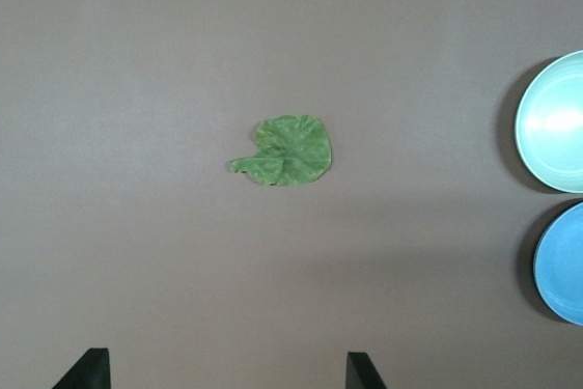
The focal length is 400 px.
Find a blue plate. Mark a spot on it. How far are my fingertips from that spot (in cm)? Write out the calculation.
Where the fingertips would meet: at (229, 371), depth ≈ 16.4 cm
Blue plate: at (558, 256), depth ≈ 59.9 cm
Forward = object depth - fingertip depth = 59.9 - 16.4 = 43.5 cm
Right of the fingertips ≈ 46.8 cm
Down from the fingertips ≈ -0.6 cm
Straight-line distance = sqrt(forward^2 + right^2 + down^2) = sqrt(43.5^2 + 46.8^2 + (-0.6)^2) = 63.9 cm
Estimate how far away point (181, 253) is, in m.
0.62
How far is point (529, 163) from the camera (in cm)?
57.8
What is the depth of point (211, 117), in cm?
59.1
